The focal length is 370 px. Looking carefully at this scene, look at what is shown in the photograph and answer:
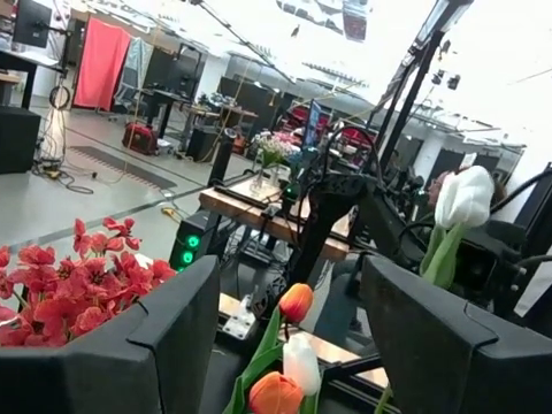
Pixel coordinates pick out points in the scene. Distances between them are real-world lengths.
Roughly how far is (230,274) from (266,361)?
2.316 m

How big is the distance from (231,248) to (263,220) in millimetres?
985

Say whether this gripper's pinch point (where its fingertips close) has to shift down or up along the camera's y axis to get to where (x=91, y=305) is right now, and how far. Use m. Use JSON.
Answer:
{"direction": "down", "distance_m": 0.052}

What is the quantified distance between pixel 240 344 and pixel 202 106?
515.3 cm

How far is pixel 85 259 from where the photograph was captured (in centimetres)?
27.3

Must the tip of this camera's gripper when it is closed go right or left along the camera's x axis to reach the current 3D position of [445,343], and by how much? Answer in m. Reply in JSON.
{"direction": "right", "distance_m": 0.025}

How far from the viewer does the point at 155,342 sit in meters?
0.059

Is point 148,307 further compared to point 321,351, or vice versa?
point 321,351

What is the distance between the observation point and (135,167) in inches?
190.86

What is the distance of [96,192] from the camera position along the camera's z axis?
142.58 inches

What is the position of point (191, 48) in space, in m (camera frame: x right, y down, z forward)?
(-1.221, -2.269, 5.308)

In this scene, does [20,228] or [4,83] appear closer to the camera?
[20,228]

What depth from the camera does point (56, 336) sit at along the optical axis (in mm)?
265

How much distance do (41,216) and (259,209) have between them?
6.363 ft

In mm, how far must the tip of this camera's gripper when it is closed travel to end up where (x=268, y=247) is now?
2963

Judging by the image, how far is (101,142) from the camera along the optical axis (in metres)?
5.245

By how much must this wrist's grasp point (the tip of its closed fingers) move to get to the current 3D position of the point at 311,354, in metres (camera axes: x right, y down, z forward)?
(0.021, 0.092, 0.171)

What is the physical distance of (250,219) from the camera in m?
1.851

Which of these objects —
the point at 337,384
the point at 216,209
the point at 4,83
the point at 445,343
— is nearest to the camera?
the point at 445,343

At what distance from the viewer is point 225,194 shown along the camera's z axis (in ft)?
6.487

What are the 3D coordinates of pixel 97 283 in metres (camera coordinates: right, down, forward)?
(-0.128, 0.055, 0.260)

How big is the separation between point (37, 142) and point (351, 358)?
3.659m

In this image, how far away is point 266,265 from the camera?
9.473 feet

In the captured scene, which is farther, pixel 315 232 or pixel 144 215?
pixel 144 215

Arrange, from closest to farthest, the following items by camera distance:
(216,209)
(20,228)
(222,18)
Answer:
(216,209), (20,228), (222,18)

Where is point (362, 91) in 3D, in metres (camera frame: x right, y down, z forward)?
(1.154, -1.547, 5.052)

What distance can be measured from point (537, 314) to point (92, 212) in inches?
156.05
